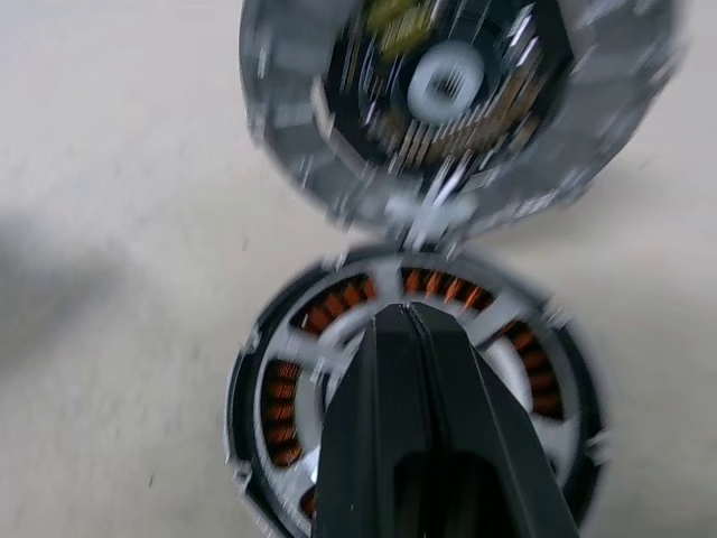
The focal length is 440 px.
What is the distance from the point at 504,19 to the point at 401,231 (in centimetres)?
5.2

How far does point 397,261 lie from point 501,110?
0.146 ft

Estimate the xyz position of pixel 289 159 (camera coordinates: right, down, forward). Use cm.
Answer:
(-1.7, -2.8, 11.3)

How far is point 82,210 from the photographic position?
18.6 centimetres

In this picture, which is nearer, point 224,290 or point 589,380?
point 589,380

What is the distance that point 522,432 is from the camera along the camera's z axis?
62 mm

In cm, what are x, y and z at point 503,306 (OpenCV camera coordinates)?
(3.7, 0.9, 11.2)

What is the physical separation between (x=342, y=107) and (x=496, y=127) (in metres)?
0.04

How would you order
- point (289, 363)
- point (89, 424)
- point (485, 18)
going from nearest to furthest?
point (485, 18)
point (289, 363)
point (89, 424)

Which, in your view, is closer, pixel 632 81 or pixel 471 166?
pixel 632 81

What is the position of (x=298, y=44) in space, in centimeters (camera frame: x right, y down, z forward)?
(-1.2, -4.9, 9.6)

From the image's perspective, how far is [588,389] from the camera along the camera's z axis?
113 mm

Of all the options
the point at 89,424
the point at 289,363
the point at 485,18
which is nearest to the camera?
the point at 485,18

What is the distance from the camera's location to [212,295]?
159 mm

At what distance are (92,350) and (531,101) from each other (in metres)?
0.15

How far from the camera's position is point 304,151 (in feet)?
0.37

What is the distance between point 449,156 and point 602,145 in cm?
3.5

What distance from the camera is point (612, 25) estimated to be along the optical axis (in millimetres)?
86

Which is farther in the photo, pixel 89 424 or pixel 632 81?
pixel 89 424

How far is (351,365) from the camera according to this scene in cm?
7.8

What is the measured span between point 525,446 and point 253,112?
8.8 cm

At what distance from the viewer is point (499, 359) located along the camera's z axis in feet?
0.36

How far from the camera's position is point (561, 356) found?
4.53 inches
